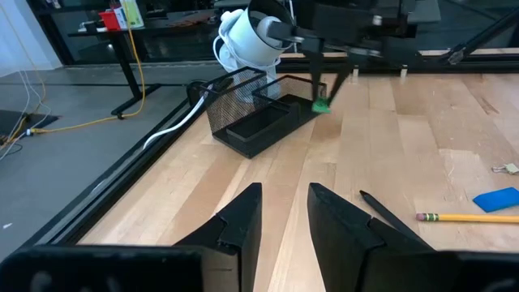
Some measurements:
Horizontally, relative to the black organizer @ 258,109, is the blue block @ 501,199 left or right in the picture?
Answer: Right
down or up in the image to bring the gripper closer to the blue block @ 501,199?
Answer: Down
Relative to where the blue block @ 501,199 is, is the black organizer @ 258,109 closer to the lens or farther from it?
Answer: Farther
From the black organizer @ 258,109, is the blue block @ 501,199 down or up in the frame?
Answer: Down
